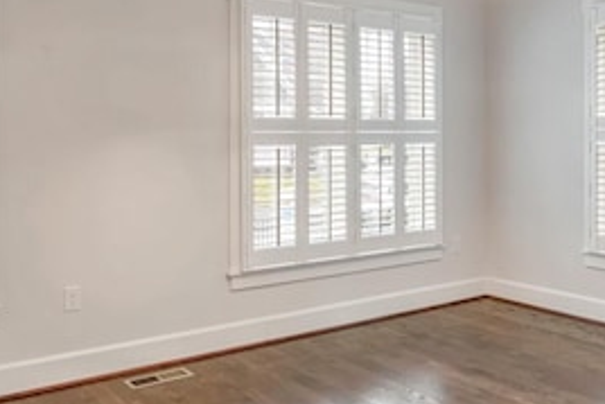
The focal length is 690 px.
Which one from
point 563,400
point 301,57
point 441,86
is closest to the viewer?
point 563,400

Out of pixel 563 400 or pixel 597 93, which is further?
pixel 597 93

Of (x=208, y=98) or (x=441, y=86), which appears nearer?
(x=208, y=98)

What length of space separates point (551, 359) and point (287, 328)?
1591 millimetres

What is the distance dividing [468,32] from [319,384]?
2995mm

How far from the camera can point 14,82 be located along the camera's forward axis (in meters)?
3.38

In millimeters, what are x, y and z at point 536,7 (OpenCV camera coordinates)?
(1732, -1445, 4947)

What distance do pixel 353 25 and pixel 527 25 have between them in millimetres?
1448

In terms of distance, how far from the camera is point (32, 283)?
353 cm

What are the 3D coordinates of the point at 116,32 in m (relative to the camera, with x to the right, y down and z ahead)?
(-1.00, -0.92, 3.66)

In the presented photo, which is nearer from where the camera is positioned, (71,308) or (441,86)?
(71,308)

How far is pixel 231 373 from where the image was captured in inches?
151

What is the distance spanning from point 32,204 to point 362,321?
2319 mm

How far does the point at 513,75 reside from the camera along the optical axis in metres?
5.16

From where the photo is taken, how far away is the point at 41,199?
351cm

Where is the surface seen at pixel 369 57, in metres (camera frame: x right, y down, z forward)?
(0.46, -1.00, 4.62)

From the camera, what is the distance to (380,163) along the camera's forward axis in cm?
474

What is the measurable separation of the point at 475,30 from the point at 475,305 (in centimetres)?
213

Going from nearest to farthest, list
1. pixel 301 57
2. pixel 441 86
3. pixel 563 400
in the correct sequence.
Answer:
pixel 563 400 → pixel 301 57 → pixel 441 86

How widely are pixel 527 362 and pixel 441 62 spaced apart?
225 cm

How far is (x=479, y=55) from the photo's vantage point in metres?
5.30

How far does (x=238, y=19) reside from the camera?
403 centimetres

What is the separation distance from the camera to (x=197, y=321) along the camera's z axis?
13.4ft
